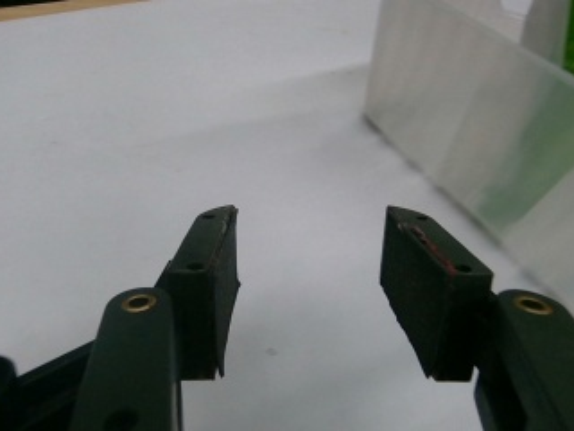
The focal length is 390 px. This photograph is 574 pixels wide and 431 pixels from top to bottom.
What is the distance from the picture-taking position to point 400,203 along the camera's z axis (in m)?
0.228

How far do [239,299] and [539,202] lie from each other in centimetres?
13.9

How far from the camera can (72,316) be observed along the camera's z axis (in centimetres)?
17.0

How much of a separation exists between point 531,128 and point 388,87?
0.319ft

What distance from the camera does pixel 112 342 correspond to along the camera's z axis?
0.194 feet

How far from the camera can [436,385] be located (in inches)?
6.51

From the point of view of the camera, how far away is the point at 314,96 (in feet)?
0.945

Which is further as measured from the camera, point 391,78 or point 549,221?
point 391,78

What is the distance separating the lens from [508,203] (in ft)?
0.614

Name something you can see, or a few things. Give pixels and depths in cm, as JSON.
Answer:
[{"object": "bin wall", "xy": [510, 135], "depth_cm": 17.4}]

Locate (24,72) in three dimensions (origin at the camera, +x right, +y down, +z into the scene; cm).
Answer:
(-19.5, -10.6, 28.0)

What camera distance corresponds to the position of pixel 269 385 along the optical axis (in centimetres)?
15.9

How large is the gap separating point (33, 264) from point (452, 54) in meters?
0.227

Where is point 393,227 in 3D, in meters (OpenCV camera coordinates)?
(0.027, 0.003, 0.099)

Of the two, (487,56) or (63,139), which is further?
(63,139)

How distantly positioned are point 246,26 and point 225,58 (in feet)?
0.194

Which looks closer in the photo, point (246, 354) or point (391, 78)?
point (246, 354)

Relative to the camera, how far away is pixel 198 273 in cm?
7.3
